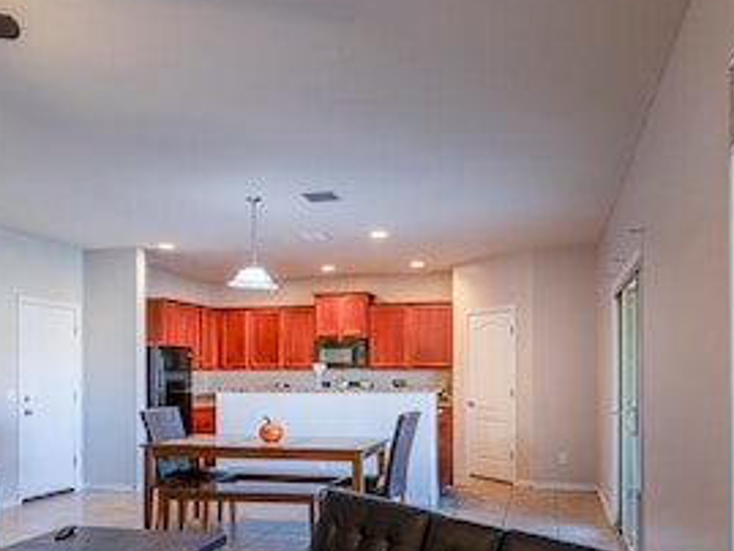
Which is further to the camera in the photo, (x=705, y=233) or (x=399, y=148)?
(x=399, y=148)

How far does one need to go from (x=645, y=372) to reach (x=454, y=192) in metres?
2.32

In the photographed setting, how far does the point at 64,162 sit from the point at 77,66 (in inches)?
63.0

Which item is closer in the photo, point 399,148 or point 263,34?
point 263,34

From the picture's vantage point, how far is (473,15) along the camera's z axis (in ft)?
9.46

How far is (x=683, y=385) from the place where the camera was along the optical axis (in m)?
2.76

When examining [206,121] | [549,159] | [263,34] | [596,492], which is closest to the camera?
[263,34]

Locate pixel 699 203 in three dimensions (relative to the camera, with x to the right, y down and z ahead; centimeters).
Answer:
(115, -23, 261)

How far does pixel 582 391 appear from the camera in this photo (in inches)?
298

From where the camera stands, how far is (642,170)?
13.8ft

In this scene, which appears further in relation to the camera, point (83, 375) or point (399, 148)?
point (83, 375)

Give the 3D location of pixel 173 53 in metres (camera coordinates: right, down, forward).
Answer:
(-0.81, -0.90, 3.16)

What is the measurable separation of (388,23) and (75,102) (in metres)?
1.71

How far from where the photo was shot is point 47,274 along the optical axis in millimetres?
7390

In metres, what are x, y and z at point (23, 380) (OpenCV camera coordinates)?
(-3.30, 1.03, 6.88)

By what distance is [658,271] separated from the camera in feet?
11.2

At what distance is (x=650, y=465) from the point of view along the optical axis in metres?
3.46

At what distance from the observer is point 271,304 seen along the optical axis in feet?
34.3

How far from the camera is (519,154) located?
15.2 ft

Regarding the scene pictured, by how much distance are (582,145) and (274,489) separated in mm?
3241

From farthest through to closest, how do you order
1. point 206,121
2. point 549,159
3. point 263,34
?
point 549,159
point 206,121
point 263,34

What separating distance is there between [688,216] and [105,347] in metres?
6.51

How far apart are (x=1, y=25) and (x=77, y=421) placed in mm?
6229
